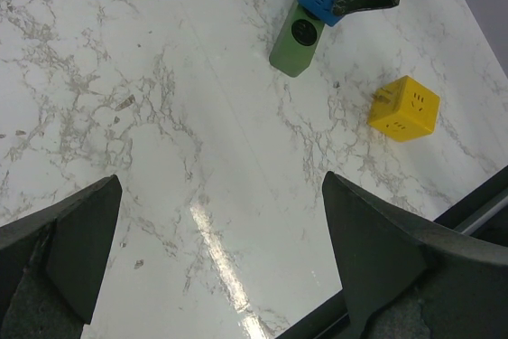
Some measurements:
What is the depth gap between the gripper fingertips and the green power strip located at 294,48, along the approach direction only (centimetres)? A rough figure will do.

29 centimetres in the pointing direction.

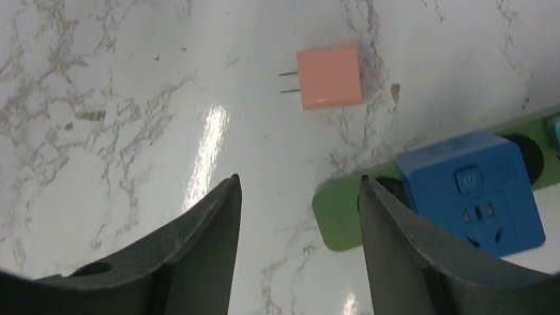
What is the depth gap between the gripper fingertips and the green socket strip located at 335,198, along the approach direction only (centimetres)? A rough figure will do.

7 centimetres in the pointing direction.

